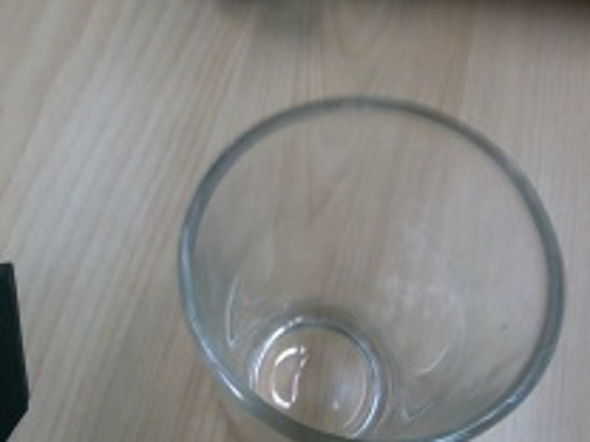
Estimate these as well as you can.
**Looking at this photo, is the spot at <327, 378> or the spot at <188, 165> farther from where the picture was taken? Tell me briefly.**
The spot at <188, 165>, I'd say.

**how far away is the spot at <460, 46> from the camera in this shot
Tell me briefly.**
Roughly 26.3 cm from the viewpoint.

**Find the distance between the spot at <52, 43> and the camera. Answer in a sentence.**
Its depth is about 25.3 cm.

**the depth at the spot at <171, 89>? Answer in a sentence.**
It's roughly 24.7 cm from the lens.

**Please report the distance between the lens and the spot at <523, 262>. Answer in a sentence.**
The spot at <523, 262> sits about 11.6 cm away.

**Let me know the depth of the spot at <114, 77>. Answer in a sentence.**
It's roughly 24.8 cm from the lens.

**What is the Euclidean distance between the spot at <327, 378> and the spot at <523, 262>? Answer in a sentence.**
I'd say 9.9 cm.

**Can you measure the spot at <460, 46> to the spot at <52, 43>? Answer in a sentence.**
I'd say 16.8 cm.

